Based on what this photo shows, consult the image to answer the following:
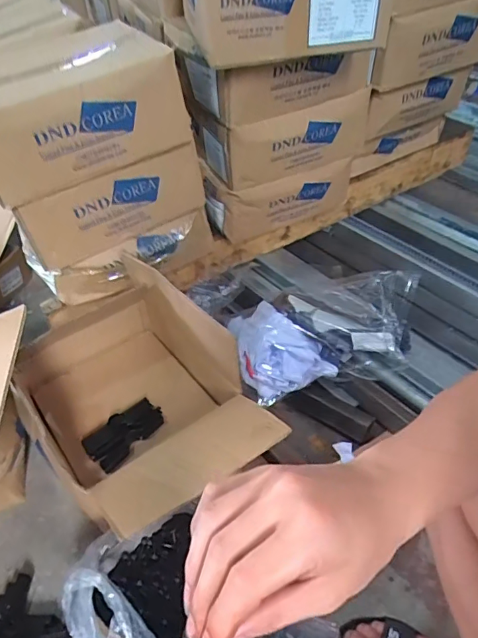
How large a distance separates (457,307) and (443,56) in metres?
0.52

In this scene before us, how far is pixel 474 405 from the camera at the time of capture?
35.0 cm

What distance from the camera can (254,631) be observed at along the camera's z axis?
0.26 metres

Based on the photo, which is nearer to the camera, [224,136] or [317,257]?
[224,136]

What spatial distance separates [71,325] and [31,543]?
36.6 centimetres

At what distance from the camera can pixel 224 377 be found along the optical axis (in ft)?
2.64

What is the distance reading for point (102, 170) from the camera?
2.345 feet

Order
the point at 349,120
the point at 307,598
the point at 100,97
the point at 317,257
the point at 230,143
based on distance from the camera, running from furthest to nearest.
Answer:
the point at 317,257
the point at 349,120
the point at 230,143
the point at 100,97
the point at 307,598

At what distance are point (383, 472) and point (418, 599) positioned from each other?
0.50 meters

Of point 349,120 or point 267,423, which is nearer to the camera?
point 267,423

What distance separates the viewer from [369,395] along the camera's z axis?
87.6 centimetres

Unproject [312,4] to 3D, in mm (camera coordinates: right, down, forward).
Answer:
(103, -442, 666)

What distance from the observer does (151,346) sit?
0.97 metres

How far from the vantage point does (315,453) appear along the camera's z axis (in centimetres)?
82.9

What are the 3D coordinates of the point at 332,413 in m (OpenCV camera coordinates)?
(0.165, 0.167, 0.853)

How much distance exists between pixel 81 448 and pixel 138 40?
2.173ft

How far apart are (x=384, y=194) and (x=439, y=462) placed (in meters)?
1.04

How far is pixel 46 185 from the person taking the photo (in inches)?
26.89

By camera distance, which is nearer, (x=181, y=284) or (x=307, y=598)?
(x=307, y=598)

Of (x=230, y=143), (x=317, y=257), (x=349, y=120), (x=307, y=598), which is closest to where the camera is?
(x=307, y=598)

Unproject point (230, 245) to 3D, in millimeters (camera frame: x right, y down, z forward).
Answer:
(-20, -157, 1021)

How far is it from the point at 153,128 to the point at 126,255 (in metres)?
0.22

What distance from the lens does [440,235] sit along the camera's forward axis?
1.16 meters
